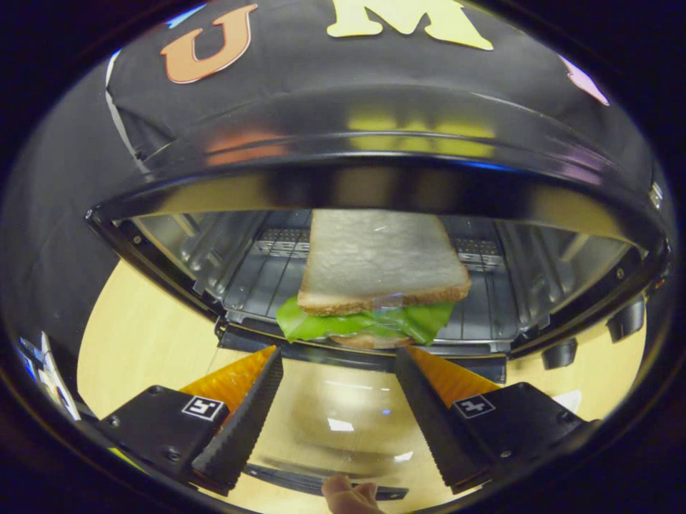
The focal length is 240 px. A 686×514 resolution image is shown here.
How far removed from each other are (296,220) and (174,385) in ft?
0.86

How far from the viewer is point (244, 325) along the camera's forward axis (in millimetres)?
191

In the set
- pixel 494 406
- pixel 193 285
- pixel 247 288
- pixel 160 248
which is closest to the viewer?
pixel 494 406

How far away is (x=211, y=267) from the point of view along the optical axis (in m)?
0.17

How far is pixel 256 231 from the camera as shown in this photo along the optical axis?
22.0 centimetres

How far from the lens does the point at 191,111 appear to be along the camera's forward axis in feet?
1.05

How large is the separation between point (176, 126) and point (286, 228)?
1.481 ft

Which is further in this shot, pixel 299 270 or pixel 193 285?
pixel 299 270

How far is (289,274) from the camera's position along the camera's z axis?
212 millimetres

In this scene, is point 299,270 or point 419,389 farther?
point 299,270

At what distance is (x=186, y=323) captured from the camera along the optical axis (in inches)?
8.66

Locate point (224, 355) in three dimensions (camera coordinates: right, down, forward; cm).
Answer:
(-11.6, 11.1, 18.6)

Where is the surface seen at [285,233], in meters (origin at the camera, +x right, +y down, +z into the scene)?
(-0.059, -0.028, 0.229)

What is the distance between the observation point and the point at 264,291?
19.9cm

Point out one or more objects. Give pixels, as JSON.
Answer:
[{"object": "black electric oven", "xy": [369, 143]}, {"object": "wire rack", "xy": [256, 278]}]

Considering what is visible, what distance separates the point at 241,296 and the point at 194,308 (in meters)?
0.05

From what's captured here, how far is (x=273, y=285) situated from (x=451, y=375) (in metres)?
0.17

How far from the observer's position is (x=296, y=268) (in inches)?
8.49
